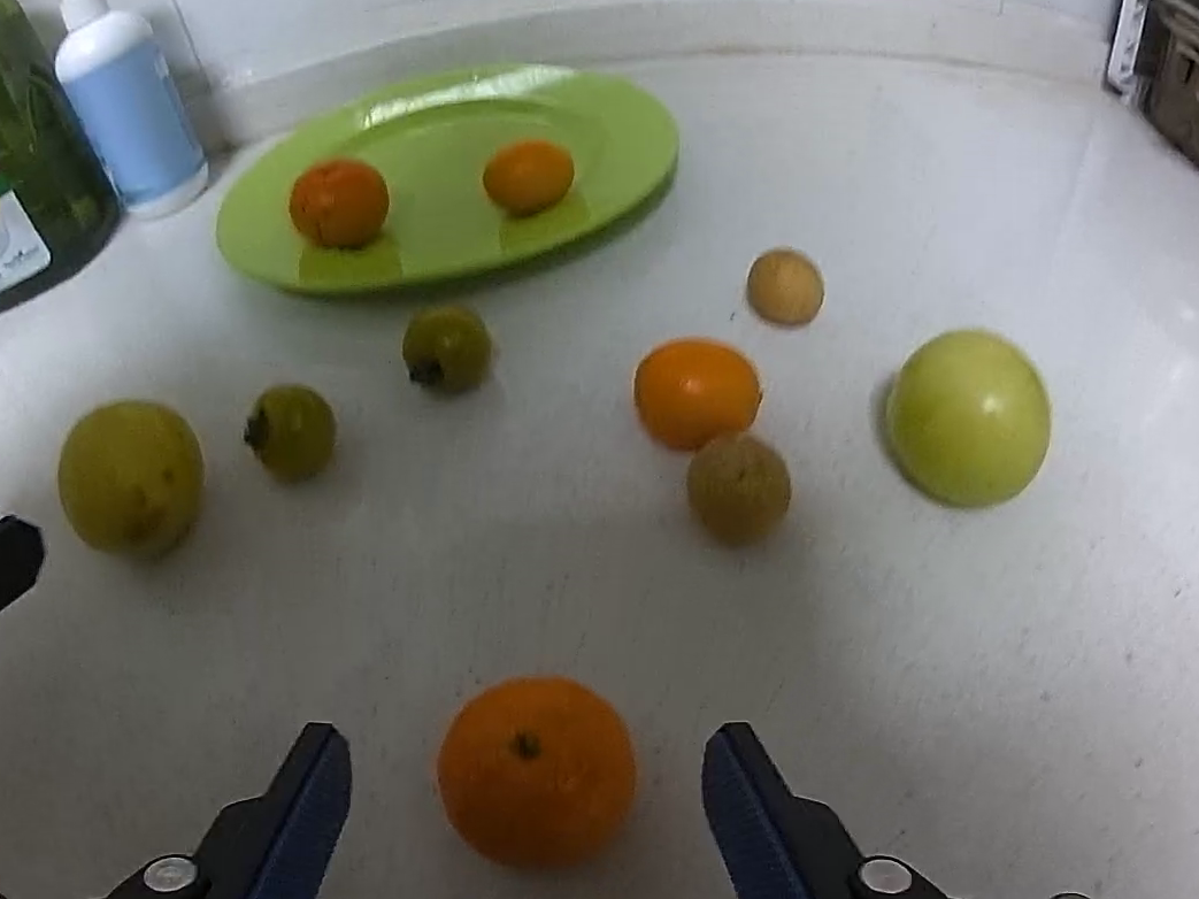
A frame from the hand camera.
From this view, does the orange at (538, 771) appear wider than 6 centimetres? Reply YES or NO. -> NO
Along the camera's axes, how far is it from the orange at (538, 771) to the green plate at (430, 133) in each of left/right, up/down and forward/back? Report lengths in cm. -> 5.4 centimetres to the left / 26.5 centimetres up / 21.2 centimetres forward
